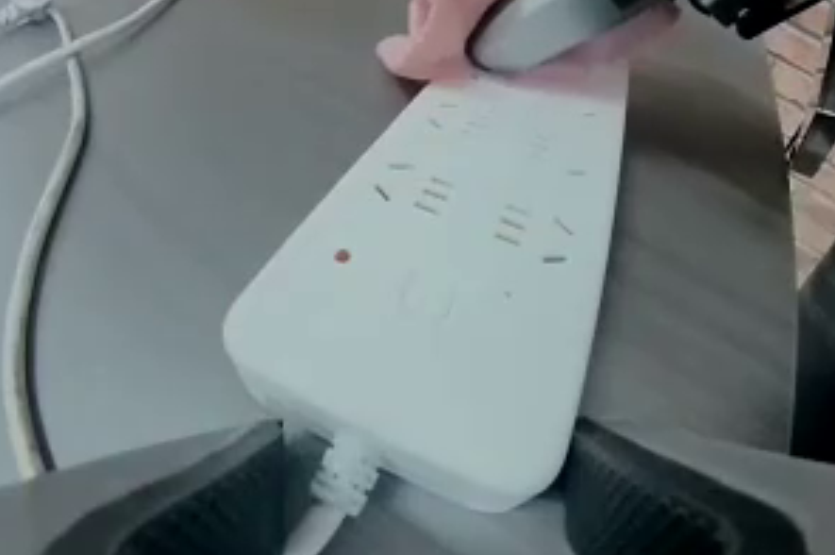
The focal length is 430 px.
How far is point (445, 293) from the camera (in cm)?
10.6
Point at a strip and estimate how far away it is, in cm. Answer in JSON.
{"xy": [442, 264], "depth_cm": 11.2}
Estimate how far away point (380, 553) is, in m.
0.087
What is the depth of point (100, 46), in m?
0.241
